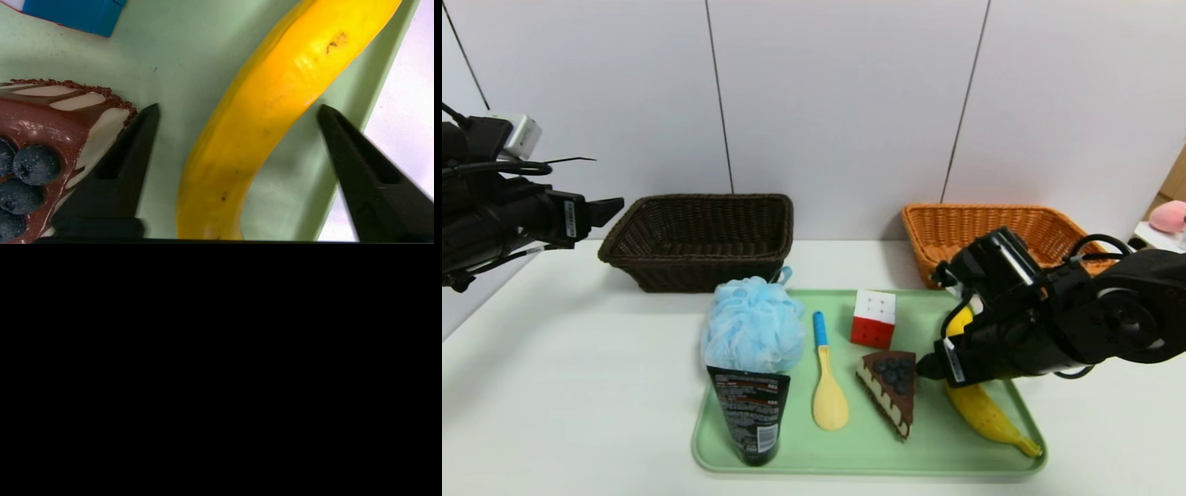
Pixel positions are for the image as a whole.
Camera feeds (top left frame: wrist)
What's the straight distance from the cake at x=51, y=143 over to the banana at x=271, y=112? Answer: 8.3 centimeters.
From this vantage point, how far off is the banana at x=271, y=112? Answer: 8.7 centimeters.
I need to know which is nearer the camera, the cake at x=51, y=143 or the point at x=262, y=10. Answer: The cake at x=51, y=143.
I'd like the distance from the camera to the point at x=37, y=176. Answer: 7.9 centimeters.
Quick one: the point at x=78, y=230 nearer the lens than the point at x=143, y=13? Answer: Yes.
the point at x=330, y=44 further than 20 centimeters from cam Answer: No.
What depth would a depth sensor at the camera report for the point at x=53, y=143? Answer: 8.0 centimeters.
